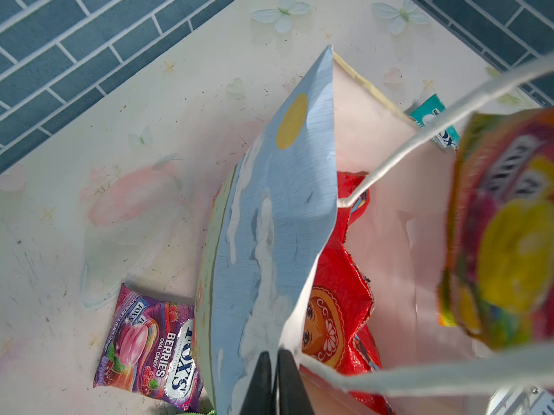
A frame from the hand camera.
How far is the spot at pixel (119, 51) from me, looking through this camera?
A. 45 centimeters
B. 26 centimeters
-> A. 45 centimeters
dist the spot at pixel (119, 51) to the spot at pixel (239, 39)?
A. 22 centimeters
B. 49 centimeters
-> A. 22 centimeters
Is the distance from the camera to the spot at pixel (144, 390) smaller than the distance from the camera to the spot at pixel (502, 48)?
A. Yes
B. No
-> A. Yes
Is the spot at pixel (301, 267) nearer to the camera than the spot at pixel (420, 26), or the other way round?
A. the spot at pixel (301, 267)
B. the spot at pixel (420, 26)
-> A. the spot at pixel (301, 267)
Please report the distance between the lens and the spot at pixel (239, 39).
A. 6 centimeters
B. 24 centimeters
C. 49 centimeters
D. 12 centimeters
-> C. 49 centimeters
